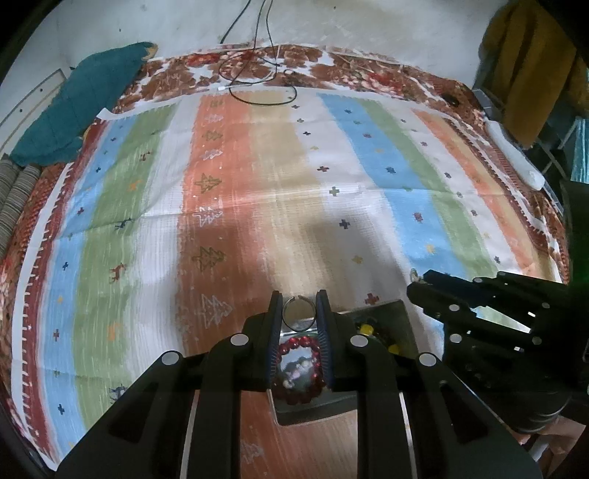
- depth at pixel 388,162: 16.1 inches.
- line length pixel 430,275 to pixel 331,276: 5.4 inches.
- range to pixel 430,275: 6.2 inches.
